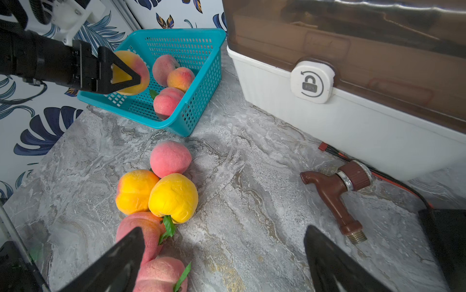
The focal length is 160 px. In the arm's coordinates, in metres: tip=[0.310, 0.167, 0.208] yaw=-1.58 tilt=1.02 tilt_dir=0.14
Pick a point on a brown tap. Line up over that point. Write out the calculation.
Brown tap: pixel (353, 177)
Where the gripper would land: (257, 244)
Gap right in the picture ≈ 0.147 m
Gap up in the picture ≈ 0.075 m
Picture right, in the arm's axes = (cos(yaw), sin(yaw)) = (cos(-1.58), sin(-1.58)) = (-0.009, -1.000)
Picture up, in the arm's axes = (-sin(yaw), cos(yaw)) = (1.000, -0.009)
Move = gap right × picture right + gap up × picture up = 0.147 × (-0.009, -1.000) + 0.075 × (1.000, -0.009) = (0.074, -0.148) m
Target = tip + move = (0.310, 0.167) + (0.074, -0.148) = (0.384, 0.019) m
Distance to move = √(0.074² + (-0.148)²) = 0.165 m
Lined up before the move (within 0.02 m)? 0.165 ≥ 0.02, so no
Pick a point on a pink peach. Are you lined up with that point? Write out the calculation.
Pink peach: pixel (165, 64)
Where the gripper would land: (257, 244)
Gap right in the picture ≈ -0.198 m
Gap up in the picture ≈ 0.384 m
Picture right, in the arm's axes = (cos(yaw), sin(yaw)) = (cos(-1.58), sin(-1.58)) = (-0.009, -1.000)
Picture up, in the arm's axes = (-sin(yaw), cos(yaw)) = (1.000, -0.009)
Move = gap right × picture right + gap up × picture up = -0.198 × (-0.009, -1.000) + 0.384 × (1.000, -0.009) = (0.386, 0.195) m
Target = tip + move = (0.310, 0.167) + (0.386, 0.195) = (0.696, 0.362) m
Distance to move = √(0.386² + 0.195²) = 0.432 m
Lined up (within 0.02 m)? 0.432 ≥ 0.02, so no
